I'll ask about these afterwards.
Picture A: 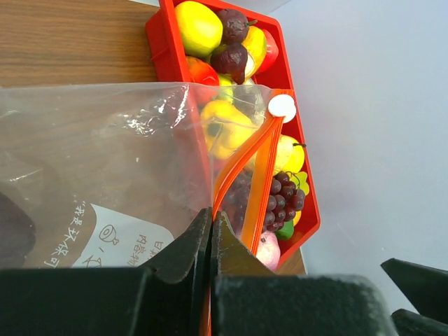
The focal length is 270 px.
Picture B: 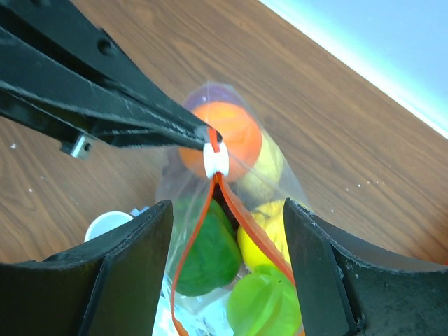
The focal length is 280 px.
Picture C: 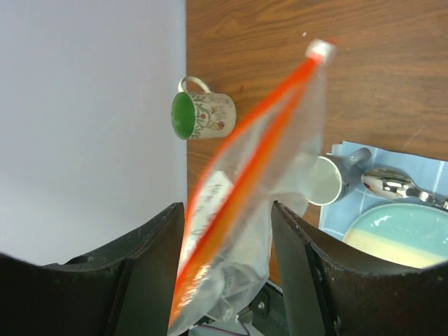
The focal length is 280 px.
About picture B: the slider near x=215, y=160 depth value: 0.158 m
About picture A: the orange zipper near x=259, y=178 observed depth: 0.161 m
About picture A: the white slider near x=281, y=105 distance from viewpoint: 0.165 m
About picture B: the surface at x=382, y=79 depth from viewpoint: 0.432 m
